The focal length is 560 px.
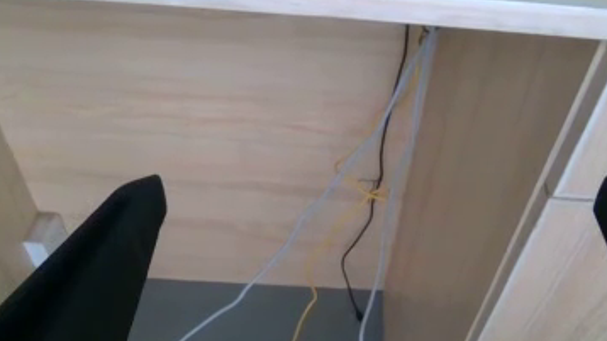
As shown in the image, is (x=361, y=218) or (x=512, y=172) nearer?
(x=512, y=172)

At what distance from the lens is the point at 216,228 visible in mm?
1216

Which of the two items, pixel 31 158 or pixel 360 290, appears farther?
pixel 360 290

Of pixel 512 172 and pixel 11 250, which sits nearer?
pixel 512 172

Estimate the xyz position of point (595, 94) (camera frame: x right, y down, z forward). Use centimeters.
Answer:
(19.8, -5.1, 37.4)

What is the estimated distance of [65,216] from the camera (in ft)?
4.051

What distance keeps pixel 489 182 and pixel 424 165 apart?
0.326 metres

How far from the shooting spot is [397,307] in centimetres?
106.2

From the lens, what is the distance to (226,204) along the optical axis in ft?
3.822

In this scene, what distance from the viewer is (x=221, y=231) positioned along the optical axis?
122.3cm

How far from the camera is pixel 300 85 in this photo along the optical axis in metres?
0.963

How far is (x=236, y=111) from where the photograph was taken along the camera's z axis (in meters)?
1.012

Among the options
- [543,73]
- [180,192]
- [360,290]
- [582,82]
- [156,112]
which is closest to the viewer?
[582,82]

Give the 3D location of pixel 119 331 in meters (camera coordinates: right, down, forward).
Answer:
(-0.035, 0.031, 0.109)

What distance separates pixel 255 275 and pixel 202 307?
0.138 metres

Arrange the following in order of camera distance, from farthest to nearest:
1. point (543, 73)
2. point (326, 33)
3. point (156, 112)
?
point (156, 112) > point (326, 33) > point (543, 73)

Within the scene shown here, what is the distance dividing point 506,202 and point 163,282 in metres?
0.999

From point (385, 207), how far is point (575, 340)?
0.593m

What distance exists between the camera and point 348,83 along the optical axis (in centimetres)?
95.0

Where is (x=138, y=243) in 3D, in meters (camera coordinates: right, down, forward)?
(-0.034, 0.016, 0.120)

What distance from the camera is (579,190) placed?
0.420 meters

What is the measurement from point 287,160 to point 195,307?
44.9cm

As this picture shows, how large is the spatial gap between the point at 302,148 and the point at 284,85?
13.4 cm
